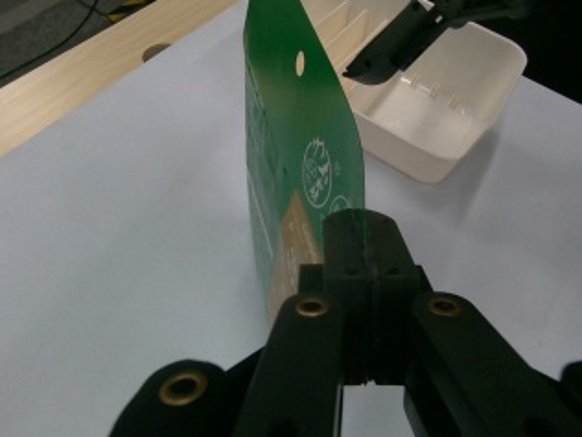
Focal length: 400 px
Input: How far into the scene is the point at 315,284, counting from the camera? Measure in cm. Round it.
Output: 9
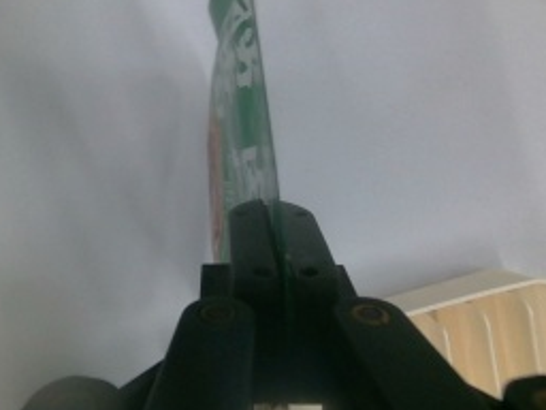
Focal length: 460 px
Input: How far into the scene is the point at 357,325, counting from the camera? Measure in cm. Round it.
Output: 7
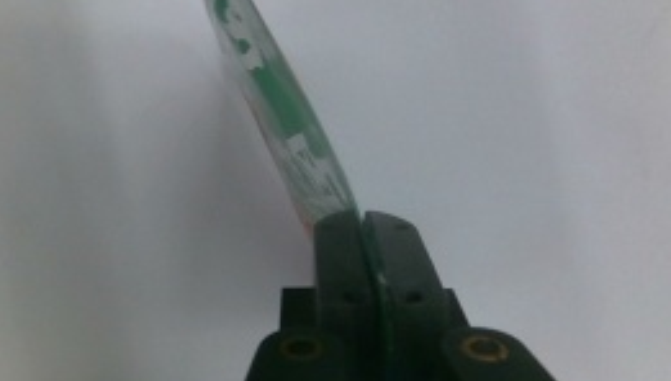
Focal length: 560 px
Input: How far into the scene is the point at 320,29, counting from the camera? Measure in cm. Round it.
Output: 30
